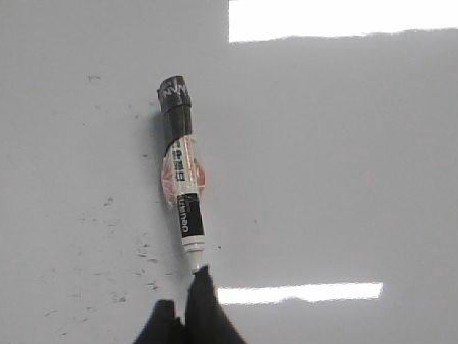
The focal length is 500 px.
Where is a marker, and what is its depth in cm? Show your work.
Position in the image: (182, 174)
Opposite edges: (178, 76), (186, 254)
Size in pixels = √((186 - 178)² + (254 - 76)²) = 178 px
Real size ≈ 11.8 cm
Distance from the camera = focal length × real size / size in pixels = 500 × 11.8 / 178 = 33.1 cm
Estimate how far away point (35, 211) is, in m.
0.340
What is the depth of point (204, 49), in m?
0.365
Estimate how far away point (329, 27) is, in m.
0.370
